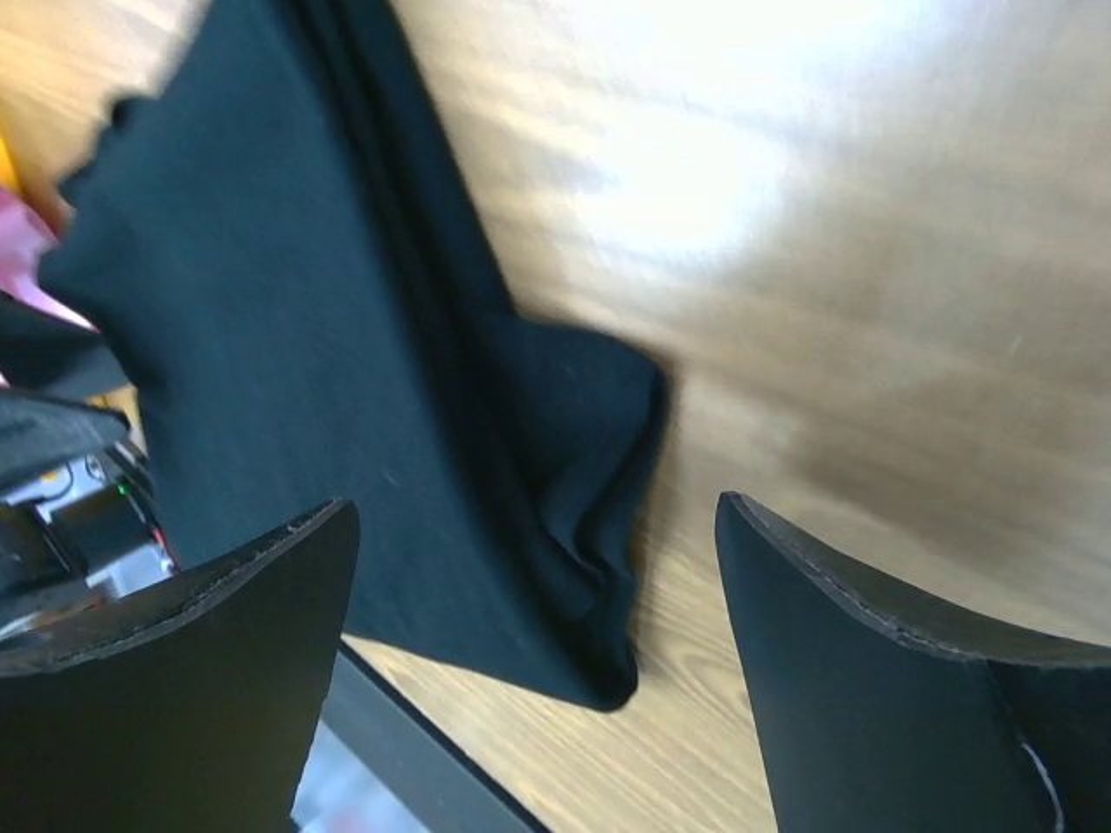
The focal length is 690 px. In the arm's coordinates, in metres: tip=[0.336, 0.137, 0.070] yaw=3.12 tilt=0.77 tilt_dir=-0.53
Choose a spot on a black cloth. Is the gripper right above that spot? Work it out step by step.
Black cloth: at (275, 255)
Going straight down, the gripper lands at: (642, 434)
Error right in the picture ≈ -0.133 m
Error up in the picture ≈ 0.026 m
Picture right, in the arm's axes = (cos(yaw), sin(yaw)) = (cos(3.12), sin(3.12)) = (-1.000, 0.022)
Picture up, in the arm's axes = (-sin(yaw), cos(yaw)) = (-0.022, -1.000)
Move = error right * picture right + error up * picture up = -0.133 * (-1.000, 0.022) + 0.026 * (-0.022, -1.000) = (0.132, -0.029) m
Target = tip + move = (0.336, 0.137) + (0.132, -0.029) = (0.468, 0.108) m
Distance to move = sqrt(0.132^2 + (-0.029)^2) = 0.135 m
Lined up (within 0.02 m)? 0.135 >= 0.02, so no
